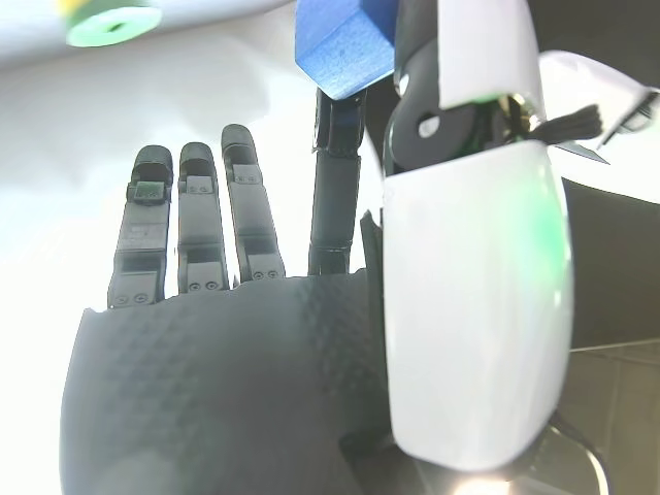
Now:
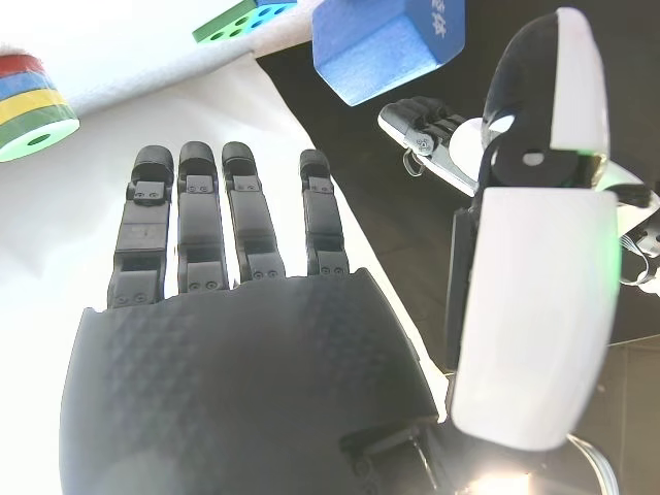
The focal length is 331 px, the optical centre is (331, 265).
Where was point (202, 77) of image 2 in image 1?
[250, 19]
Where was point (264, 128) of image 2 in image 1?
[307, 78]
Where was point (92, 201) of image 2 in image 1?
[134, 124]
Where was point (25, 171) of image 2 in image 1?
[69, 85]
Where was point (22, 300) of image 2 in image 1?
[55, 214]
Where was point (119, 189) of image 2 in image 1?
[161, 115]
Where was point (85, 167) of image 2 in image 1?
[129, 90]
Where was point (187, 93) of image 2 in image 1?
[234, 32]
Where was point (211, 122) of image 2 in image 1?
[256, 64]
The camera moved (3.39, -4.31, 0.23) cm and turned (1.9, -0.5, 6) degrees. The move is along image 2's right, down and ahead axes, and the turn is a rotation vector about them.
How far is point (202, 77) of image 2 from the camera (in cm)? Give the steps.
Match in image 1: (250, 19)
Lens distortion: too large to triangulate
Depth by eye: about 39.3 cm
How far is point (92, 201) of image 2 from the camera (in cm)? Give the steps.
Match in image 1: (134, 124)
Lens distortion: too large to triangulate
Depth by eye: about 31.5 cm
